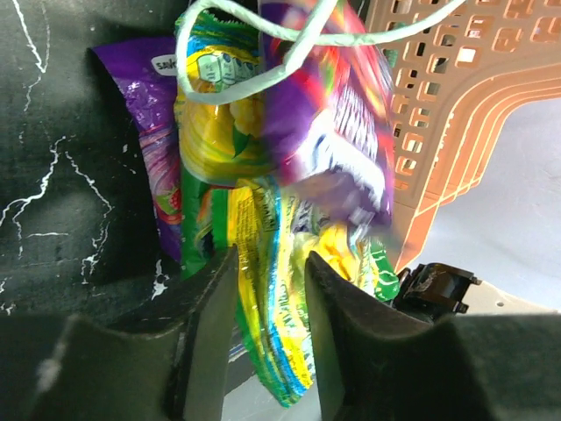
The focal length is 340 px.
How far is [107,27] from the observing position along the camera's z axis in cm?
14.3

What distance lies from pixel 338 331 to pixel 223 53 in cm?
11.4

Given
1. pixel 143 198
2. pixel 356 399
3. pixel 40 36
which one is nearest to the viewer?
pixel 356 399

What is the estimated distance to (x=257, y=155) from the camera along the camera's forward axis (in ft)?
0.47

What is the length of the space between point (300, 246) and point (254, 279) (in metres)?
0.03

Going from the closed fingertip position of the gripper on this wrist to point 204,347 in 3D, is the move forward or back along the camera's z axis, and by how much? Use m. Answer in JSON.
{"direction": "back", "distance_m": 0.063}

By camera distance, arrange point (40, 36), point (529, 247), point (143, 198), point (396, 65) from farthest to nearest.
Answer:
point (529, 247) → point (396, 65) → point (143, 198) → point (40, 36)

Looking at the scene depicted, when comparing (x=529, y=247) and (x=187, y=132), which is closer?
(x=187, y=132)

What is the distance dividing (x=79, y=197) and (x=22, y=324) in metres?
0.14

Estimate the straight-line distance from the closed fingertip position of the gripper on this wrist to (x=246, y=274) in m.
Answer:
0.01

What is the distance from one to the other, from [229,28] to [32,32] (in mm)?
73

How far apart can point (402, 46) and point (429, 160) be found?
9.6cm

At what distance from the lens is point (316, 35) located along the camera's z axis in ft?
0.26

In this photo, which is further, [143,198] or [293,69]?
[143,198]

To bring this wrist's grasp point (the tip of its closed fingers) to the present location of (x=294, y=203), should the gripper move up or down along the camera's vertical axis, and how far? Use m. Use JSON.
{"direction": "up", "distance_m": 0.023}

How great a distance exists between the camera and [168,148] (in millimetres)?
155

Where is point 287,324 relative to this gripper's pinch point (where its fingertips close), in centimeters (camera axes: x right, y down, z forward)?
(0.8, 3.6, 1.8)

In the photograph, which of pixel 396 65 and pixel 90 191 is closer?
pixel 90 191

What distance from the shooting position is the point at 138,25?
152 millimetres

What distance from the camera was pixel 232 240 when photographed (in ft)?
0.48

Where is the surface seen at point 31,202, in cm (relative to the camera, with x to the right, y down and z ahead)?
(-10.4, -0.5, 14.5)

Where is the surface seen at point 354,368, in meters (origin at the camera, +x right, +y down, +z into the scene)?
(0.014, 0.027, 0.060)

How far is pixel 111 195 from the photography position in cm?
17.2

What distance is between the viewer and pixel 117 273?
7.54 inches

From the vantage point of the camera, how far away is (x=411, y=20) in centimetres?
26.9

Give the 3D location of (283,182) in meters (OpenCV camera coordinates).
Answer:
(0.004, -0.012, 0.140)

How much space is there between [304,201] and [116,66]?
9.8 cm
